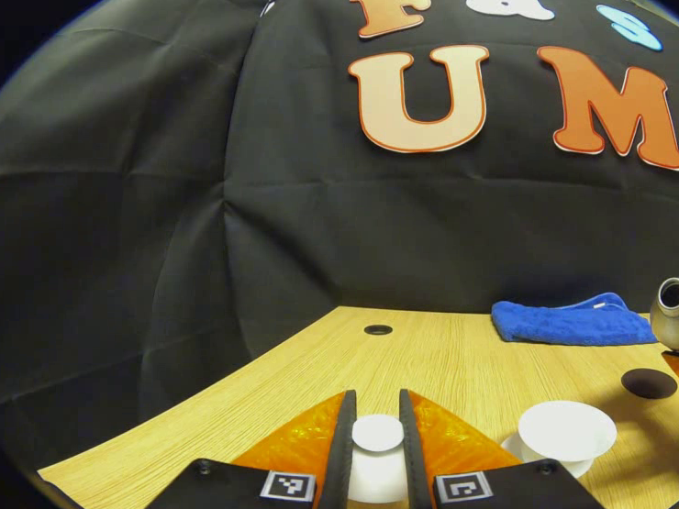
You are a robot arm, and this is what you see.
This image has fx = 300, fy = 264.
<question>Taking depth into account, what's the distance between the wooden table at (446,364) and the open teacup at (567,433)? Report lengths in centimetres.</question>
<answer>27.0 centimetres</answer>
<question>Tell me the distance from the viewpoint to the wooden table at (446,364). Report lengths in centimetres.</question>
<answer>38.9 centimetres</answer>
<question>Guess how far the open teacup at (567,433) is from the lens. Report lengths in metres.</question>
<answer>0.123 metres</answer>
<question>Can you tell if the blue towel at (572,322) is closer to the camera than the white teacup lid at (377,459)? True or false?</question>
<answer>false</answer>
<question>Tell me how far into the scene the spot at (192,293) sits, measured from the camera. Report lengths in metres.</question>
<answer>0.562 metres</answer>
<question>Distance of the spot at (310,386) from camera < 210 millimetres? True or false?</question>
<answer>false</answer>
